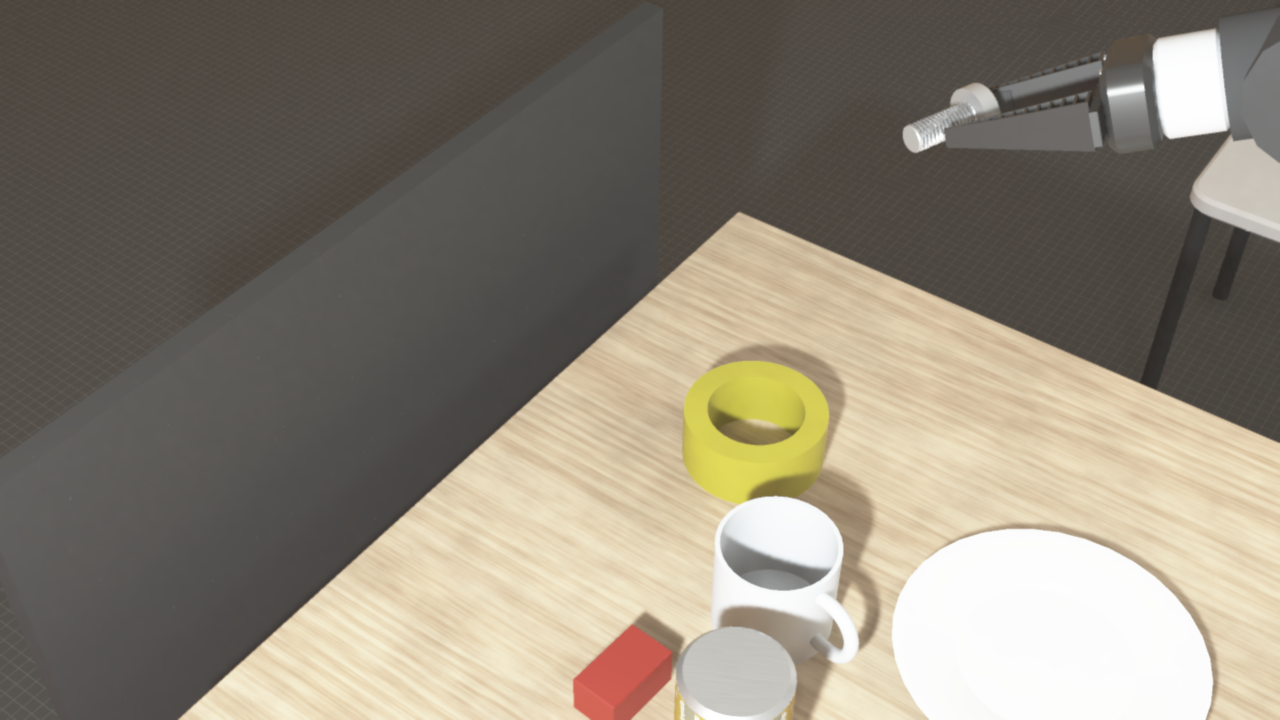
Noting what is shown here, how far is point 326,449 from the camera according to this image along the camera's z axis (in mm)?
1237

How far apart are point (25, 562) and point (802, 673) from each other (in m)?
0.524

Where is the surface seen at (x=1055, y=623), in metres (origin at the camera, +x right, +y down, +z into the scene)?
(0.296, 0.188, 1.105)

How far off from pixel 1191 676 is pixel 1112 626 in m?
0.065

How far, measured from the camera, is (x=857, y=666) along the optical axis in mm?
1082

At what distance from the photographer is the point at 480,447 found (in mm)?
1234

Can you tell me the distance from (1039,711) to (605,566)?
0.323m

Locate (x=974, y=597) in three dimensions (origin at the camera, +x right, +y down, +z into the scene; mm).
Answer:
(242, 172, 1119)

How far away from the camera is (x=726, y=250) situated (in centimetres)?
142.0

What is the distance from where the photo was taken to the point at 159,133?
317.0 centimetres

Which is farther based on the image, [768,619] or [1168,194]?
[1168,194]

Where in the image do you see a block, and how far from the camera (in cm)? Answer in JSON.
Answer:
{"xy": [623, 677], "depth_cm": 103.3}

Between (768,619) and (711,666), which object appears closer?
(711,666)

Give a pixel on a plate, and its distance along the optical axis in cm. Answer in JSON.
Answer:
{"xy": [1046, 634], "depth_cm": 109.8}

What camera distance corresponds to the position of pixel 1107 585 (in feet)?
3.683

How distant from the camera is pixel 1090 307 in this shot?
279.4 cm

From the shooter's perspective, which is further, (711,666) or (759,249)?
(759,249)

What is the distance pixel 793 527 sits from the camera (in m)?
1.104

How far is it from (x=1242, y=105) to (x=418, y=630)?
64.9 cm
